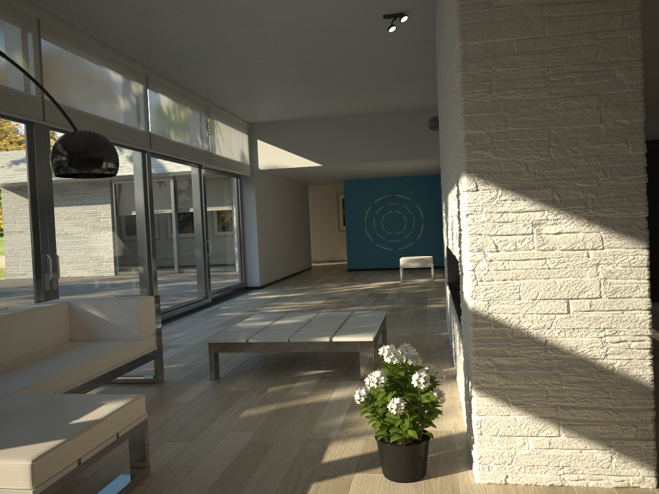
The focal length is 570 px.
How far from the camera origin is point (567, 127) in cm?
227

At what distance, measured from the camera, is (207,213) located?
8983 mm

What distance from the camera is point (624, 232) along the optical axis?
2248 mm

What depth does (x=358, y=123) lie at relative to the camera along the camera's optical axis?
1013 cm

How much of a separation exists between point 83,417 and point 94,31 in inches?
169

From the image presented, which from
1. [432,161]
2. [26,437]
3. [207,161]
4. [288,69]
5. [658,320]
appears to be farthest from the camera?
[432,161]

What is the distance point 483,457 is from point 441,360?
2155 millimetres

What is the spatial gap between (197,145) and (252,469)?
614cm

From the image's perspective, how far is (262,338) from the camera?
4.17 m

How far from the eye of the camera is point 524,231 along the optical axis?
2.30m

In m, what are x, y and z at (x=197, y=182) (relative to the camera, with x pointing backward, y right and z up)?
(-8.41, -1.95, 0.84)

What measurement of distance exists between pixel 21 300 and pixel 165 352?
131 centimetres

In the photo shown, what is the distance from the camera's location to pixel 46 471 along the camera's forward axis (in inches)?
76.3

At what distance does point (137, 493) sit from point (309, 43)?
15.9ft

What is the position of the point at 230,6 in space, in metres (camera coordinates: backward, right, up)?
(-4.97, -0.87, 2.03)

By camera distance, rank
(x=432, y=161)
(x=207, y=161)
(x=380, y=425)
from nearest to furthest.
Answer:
1. (x=380, y=425)
2. (x=207, y=161)
3. (x=432, y=161)

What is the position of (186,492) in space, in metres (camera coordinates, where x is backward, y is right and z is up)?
(-2.41, -0.60, -1.07)

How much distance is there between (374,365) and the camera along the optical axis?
4.45 m

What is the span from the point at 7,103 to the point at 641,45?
4.33 metres

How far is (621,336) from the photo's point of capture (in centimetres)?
226

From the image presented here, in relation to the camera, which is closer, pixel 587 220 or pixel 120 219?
pixel 587 220

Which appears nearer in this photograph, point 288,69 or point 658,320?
point 658,320
